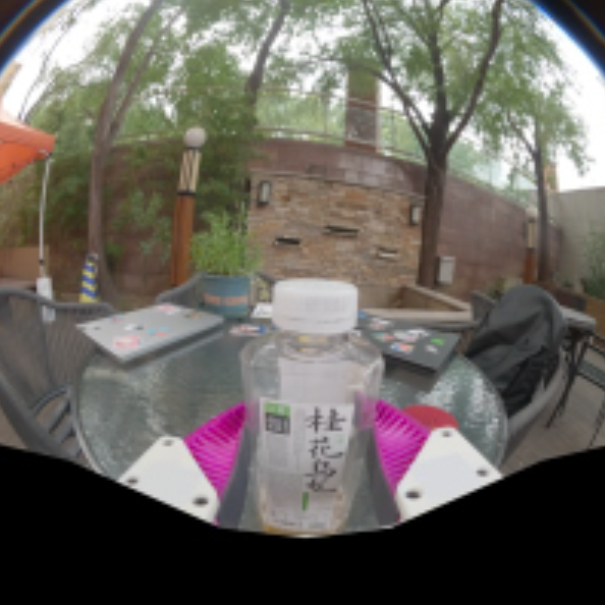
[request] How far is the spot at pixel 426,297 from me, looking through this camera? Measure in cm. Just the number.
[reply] 311.9
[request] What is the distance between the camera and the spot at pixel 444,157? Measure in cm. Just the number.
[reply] 301.0
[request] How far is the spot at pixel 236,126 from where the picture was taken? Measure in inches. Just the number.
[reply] 91.3
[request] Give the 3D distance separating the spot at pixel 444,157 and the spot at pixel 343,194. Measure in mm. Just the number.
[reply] 1670
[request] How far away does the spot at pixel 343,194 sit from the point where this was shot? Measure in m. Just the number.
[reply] 3.218
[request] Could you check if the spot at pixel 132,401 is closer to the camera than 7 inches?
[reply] No
